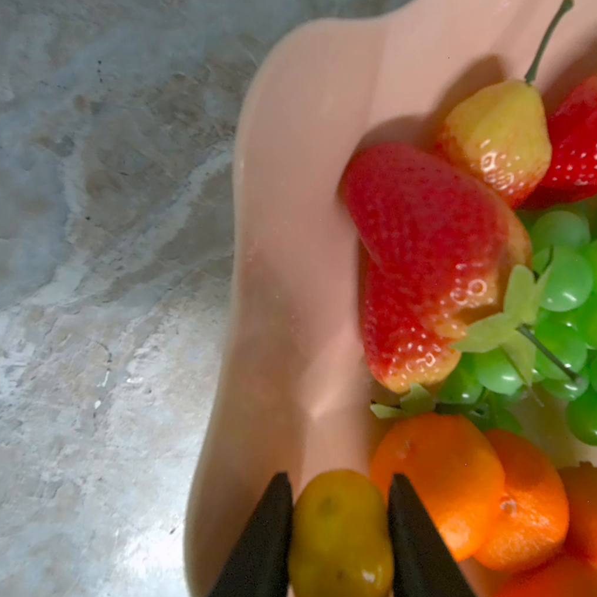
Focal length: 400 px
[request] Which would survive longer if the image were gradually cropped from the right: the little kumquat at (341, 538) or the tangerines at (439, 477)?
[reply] the little kumquat
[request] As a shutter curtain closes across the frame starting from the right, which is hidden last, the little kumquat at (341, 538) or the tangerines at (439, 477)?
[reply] the little kumquat
